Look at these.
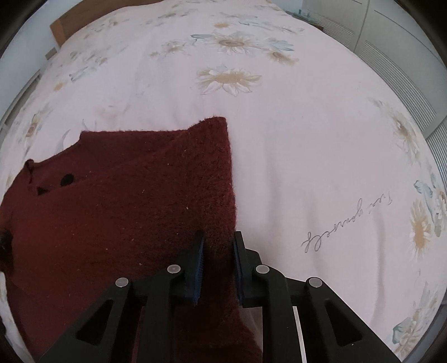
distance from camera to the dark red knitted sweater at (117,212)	12 cm
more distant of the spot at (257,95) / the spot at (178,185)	the spot at (257,95)
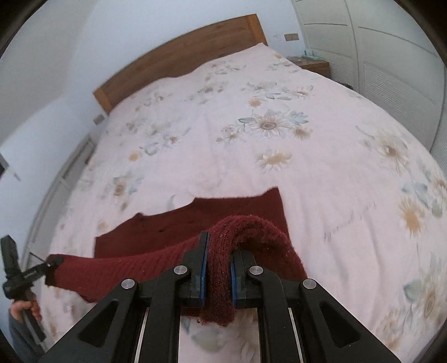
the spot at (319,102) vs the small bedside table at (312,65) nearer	the spot at (319,102)
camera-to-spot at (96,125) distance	161 cm
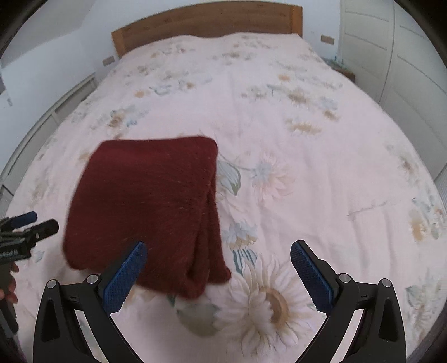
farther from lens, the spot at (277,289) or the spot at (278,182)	the spot at (278,182)
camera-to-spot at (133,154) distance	24 cm
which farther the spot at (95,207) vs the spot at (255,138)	the spot at (255,138)
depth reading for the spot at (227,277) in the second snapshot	8 cm
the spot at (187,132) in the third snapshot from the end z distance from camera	14 cm
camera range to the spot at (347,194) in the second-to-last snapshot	27 cm
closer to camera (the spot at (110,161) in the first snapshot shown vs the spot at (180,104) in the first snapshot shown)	the spot at (110,161) in the first snapshot shown
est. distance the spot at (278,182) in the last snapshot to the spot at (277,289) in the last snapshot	16 cm
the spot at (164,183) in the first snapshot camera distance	13 cm
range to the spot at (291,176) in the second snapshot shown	34 cm
